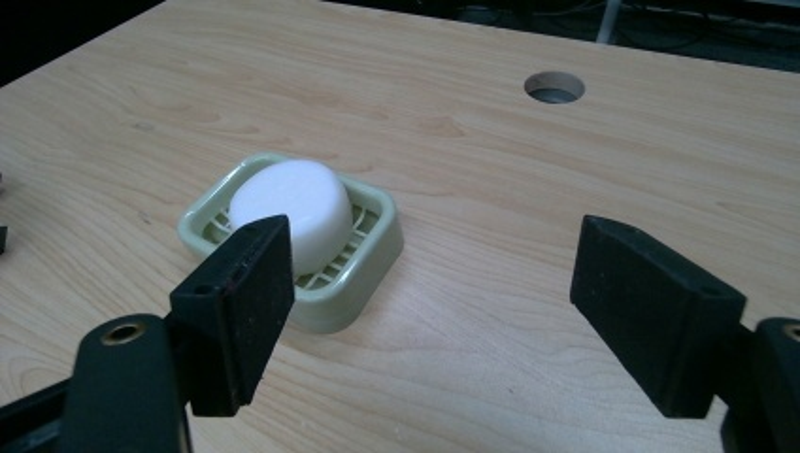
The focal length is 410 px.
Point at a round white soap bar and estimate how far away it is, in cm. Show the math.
Location: (295, 189)
Opposite edges: (254, 177), (344, 246)
Size in the image = sqrt((344 - 254)^2 + (246 - 177)^2) = 113 px
Real size: about 6.5 cm
Depth = focal length * real size / size in the image = 410 * 6.5 / 113 = 23.6 cm
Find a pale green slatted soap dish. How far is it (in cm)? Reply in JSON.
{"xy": [334, 291], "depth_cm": 20.6}
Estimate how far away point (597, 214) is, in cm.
25.8
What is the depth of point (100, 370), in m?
0.056
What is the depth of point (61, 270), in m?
0.276
